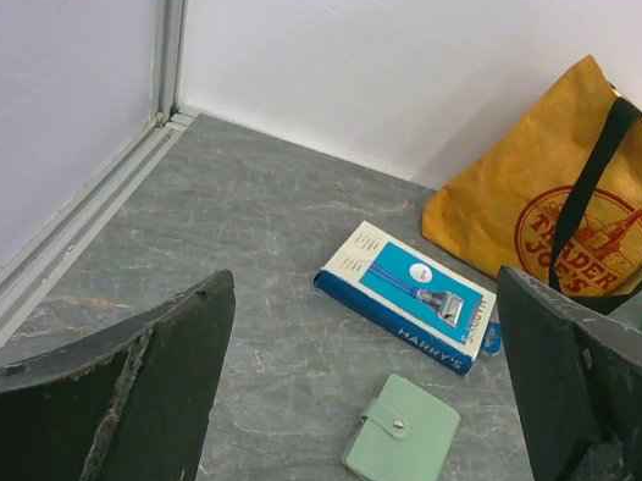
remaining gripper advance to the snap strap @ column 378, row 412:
2.6 inches
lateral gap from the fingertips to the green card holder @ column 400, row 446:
1.1 inches to the right
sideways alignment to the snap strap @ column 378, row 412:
0.4 inches to the right
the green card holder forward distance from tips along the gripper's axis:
1.5 inches
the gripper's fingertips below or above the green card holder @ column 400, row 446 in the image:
above
